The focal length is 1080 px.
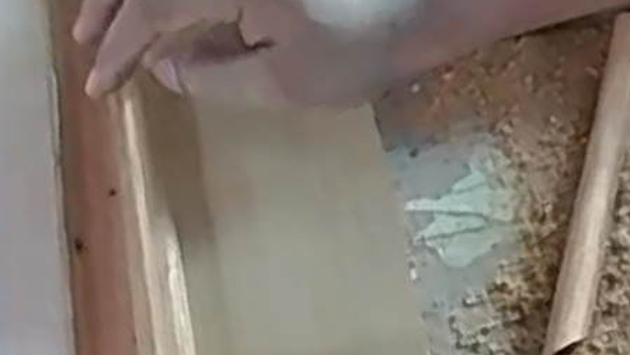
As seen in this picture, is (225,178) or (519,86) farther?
(519,86)

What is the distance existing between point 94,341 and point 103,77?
117mm

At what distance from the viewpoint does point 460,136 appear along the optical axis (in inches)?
24.46

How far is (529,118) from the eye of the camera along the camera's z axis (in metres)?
0.62

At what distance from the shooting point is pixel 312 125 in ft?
1.61

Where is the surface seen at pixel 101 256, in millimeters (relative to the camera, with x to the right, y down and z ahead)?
(-96, 36, 494)

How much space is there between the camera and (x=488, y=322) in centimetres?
56.9

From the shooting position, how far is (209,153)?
1.576ft

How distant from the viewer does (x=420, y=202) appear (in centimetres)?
60.2

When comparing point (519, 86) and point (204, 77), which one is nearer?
point (204, 77)

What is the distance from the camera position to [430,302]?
0.57m

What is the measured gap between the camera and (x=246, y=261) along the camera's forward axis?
468 millimetres

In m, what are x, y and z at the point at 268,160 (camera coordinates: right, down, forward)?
(-0.020, -0.007, 0.485)

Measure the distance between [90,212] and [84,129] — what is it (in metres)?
0.04

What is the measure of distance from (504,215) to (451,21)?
0.16 meters

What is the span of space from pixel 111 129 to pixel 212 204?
0.07m

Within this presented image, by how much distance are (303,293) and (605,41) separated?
0.28 m

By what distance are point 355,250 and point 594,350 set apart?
16.4 centimetres

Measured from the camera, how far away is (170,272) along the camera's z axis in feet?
1.49

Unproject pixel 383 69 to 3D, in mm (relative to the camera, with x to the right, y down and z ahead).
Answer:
(30, -47, 476)
